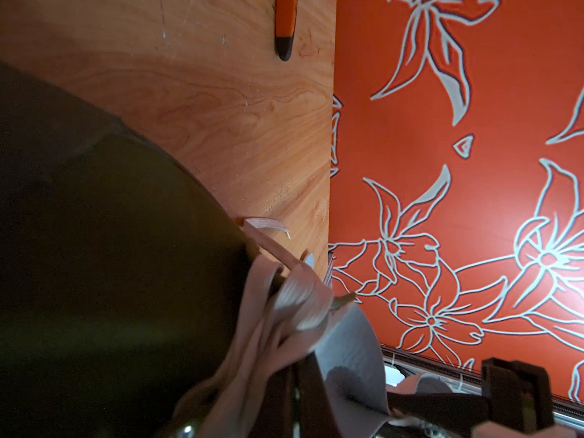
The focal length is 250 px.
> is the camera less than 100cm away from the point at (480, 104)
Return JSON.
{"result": true}
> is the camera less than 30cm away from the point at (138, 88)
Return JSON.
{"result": true}
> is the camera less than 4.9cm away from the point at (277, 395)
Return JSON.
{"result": false}
